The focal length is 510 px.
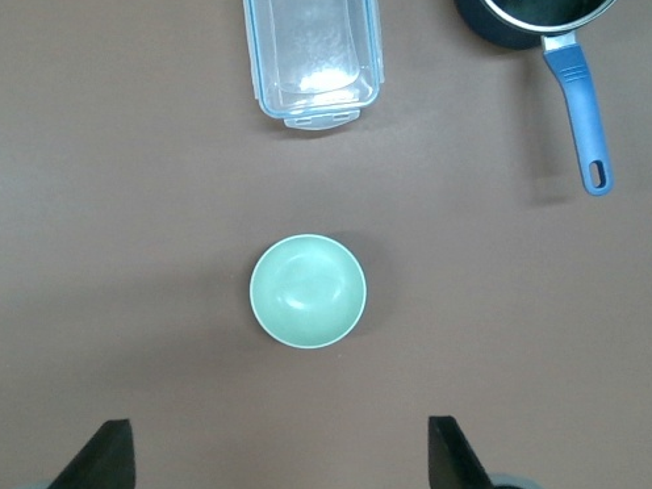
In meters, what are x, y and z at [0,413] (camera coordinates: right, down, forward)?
(-0.429, 0.223, 0.656)

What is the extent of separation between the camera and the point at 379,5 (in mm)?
603

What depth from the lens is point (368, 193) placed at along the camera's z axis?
2.052ft

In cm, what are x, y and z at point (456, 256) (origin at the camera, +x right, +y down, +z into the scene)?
(16.1, 1.5, 63.2)

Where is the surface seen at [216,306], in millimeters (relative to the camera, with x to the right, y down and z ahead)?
(-139, 79, 641)

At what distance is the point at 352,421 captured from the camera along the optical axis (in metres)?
0.654

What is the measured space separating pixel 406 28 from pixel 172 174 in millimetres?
332

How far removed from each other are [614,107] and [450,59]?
0.204 meters

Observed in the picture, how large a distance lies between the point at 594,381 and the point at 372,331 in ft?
0.949

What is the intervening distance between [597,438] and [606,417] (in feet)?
0.098

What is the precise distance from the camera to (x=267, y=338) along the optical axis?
644 millimetres

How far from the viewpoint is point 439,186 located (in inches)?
24.54

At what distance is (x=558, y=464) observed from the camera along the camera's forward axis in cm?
65.8

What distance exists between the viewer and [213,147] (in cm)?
61.8

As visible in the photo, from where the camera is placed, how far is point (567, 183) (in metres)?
0.622

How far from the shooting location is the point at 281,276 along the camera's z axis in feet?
2.057

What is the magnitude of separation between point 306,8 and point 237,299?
35.1cm

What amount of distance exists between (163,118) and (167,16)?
0.395 ft
